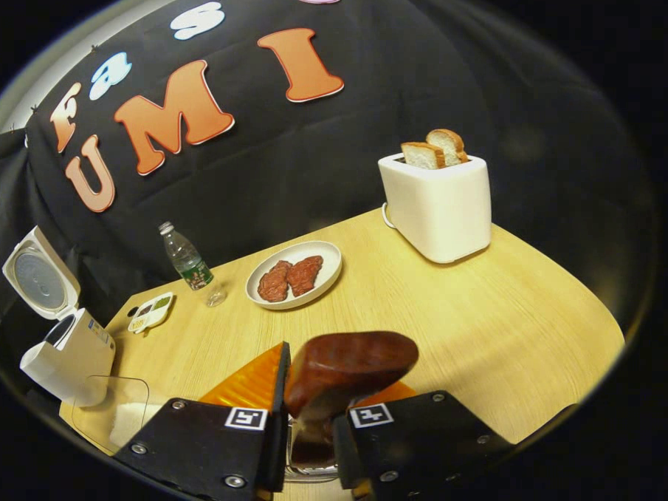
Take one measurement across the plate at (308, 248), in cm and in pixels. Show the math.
Physical span ≈ 20.7 cm
Edges: (249, 299), (340, 253)
Span in pixels = √((340 − 249)² + (299 − 253)²) = 102 px
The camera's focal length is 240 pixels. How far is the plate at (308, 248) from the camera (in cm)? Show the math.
Distance = focal length × physical span ÷ span in pixels = 240 × 20.7 ÷ 102 = 48.7 cm
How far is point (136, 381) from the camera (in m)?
0.316
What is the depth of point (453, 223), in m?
0.278
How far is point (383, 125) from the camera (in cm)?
56.2
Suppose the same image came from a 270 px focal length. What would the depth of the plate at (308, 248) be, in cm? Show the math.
Distance = focal length × physical span ÷ span in pixels = 270 × 20.7 ÷ 102 = 54.8 cm
